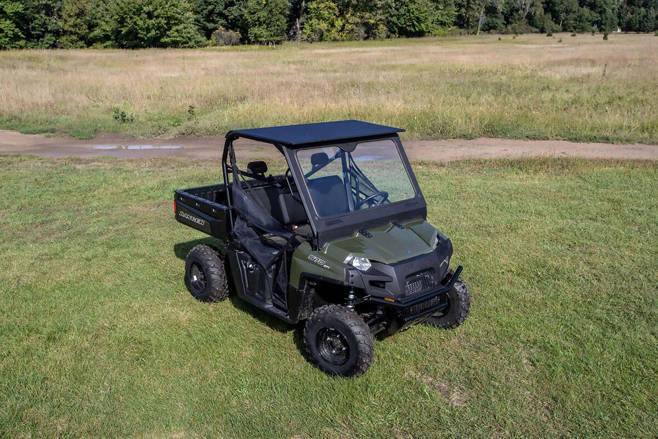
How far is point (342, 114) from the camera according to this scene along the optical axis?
55.4 feet

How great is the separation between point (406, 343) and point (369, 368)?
671mm

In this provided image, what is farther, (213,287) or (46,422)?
(213,287)

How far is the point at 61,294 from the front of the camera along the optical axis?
6125mm

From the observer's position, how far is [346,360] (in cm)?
439

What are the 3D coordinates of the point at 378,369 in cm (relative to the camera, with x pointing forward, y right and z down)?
(460, 41, 123)

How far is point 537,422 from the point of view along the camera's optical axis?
3.99m

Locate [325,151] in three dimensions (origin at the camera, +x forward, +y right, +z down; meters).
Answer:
(4.81, -0.03, -0.59)

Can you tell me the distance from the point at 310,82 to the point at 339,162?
19333 mm

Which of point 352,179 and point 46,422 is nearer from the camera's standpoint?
point 46,422

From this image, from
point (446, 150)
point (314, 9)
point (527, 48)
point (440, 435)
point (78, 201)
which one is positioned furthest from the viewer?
point (314, 9)

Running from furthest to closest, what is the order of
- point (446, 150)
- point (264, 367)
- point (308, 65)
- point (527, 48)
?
point (527, 48) → point (308, 65) → point (446, 150) → point (264, 367)

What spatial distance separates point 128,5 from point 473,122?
167ft

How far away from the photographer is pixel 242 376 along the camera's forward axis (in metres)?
4.57

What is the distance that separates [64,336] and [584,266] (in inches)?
228

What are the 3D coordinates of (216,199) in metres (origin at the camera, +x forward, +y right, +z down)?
(6.60, -1.33, -0.24)

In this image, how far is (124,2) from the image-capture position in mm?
56906

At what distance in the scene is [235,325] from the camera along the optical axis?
17.7 ft

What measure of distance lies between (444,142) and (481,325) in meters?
10.8

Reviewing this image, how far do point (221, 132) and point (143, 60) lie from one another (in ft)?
75.1

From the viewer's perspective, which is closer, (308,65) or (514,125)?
(514,125)

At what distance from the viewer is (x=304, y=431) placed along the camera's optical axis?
3936 millimetres

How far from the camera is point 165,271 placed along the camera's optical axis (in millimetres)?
6789
